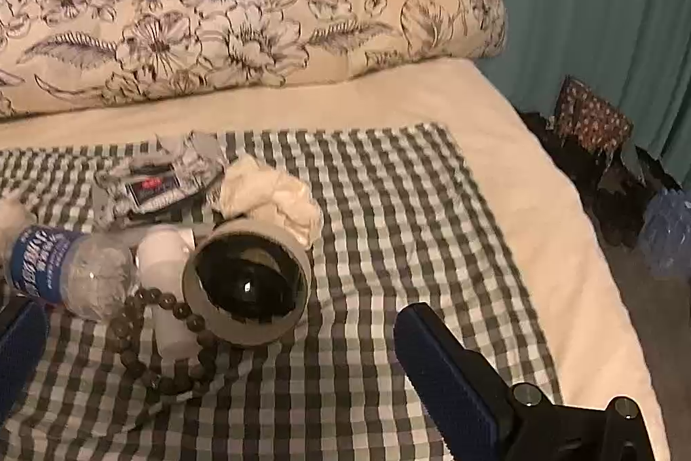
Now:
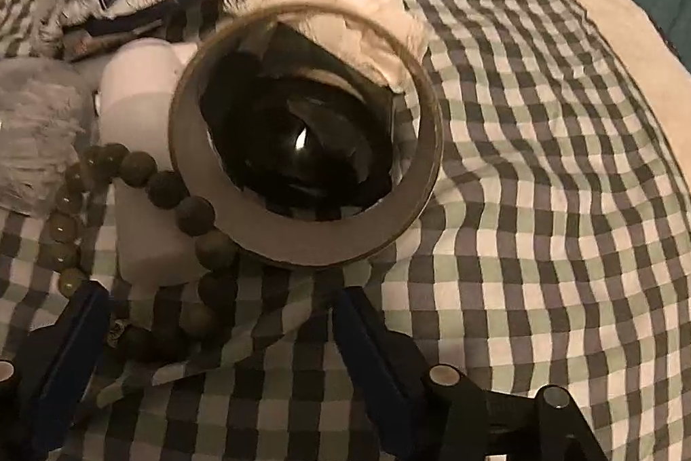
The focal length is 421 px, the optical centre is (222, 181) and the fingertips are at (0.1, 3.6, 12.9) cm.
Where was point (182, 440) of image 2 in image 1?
[191, 430]
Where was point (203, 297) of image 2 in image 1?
[199, 361]
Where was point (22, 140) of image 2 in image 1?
[96, 281]
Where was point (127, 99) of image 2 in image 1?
[156, 263]
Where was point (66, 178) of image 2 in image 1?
[125, 304]
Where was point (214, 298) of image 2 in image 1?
[205, 360]
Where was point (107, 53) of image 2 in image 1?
[138, 228]
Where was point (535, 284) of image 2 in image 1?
[383, 351]
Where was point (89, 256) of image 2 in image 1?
[137, 344]
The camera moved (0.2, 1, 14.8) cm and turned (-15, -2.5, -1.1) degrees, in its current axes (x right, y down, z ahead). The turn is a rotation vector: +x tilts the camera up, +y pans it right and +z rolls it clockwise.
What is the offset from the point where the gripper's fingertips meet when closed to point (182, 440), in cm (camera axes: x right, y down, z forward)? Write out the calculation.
In image 1: (191, 430)
Lens distortion: too large to triangulate
Depth by eye ≈ 11.0 cm
Right of the camera ≈ -1.2 cm
Down from the camera ≈ 7.9 cm
From the fingertips = (right, down, depth) - fingertips = (-1.2, 7.9, 11.0) - (0.1, 3.6, 12.9) = (-1.3, 4.3, -1.9) cm
Would the fingertips close on that exact spot? no
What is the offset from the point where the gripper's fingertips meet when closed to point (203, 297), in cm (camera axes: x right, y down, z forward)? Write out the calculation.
In image 1: (199, 361)
Lens distortion: too large to triangulate
Depth by eye ≈ 12.9 cm
Right of the camera = (x - centre x) × depth / focal length = (203 - 222) × 12.9 / 421 = -0.6 cm
Down from the camera = (y - centre y) × depth / focal length = (297 - 181) × 12.9 / 421 = 3.6 cm
From the fingertips = (right, down, depth) - fingertips = (-0.6, 3.6, 12.9) - (0.1, 3.6, 12.9) = (-0.7, 0.0, 0.0) cm
Would the fingertips close on that exact spot? yes
